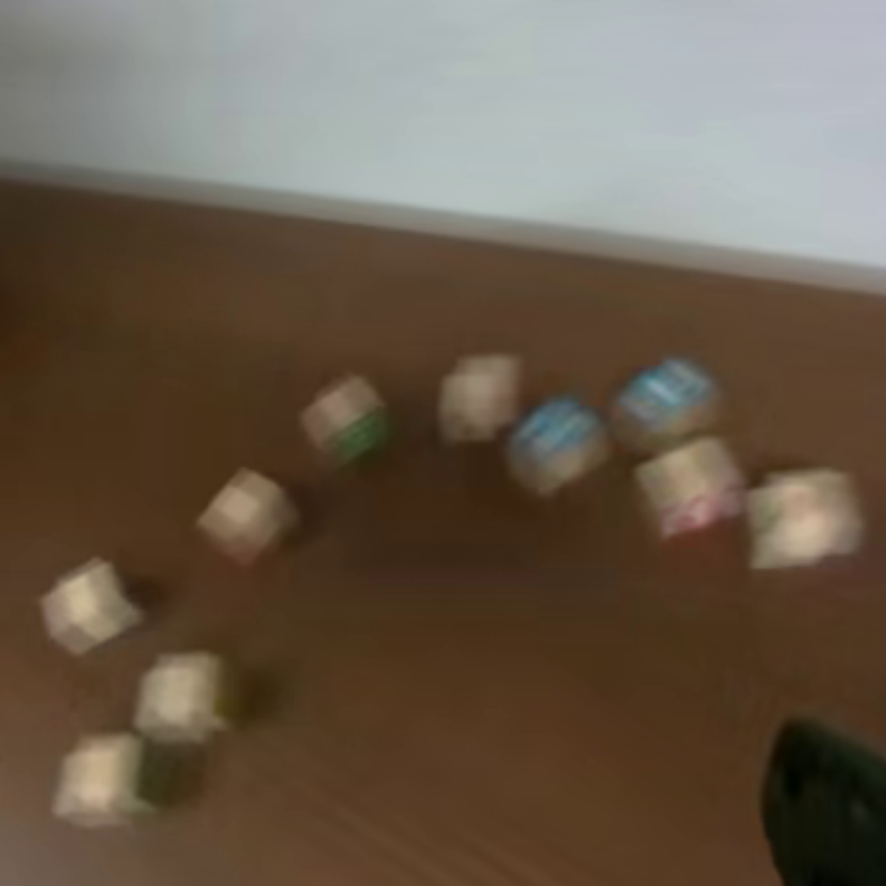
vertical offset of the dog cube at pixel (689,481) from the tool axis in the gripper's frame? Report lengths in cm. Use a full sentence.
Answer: For the arm to point straight at the dog cube at pixel (689,481), its up/down shift in the tool frame is 11.0 centimeters down.
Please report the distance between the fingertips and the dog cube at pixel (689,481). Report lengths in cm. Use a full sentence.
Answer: From the fingertips, the distance to the dog cube at pixel (689,481) comes to 35.2 centimeters.
